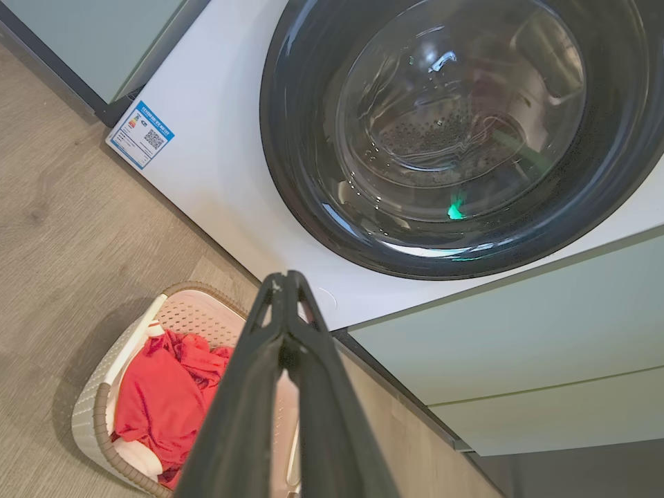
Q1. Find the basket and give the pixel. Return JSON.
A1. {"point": [90, 422]}

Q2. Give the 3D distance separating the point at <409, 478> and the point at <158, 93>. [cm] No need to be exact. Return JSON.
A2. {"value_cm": 107}

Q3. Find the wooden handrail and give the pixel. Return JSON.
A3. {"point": null}

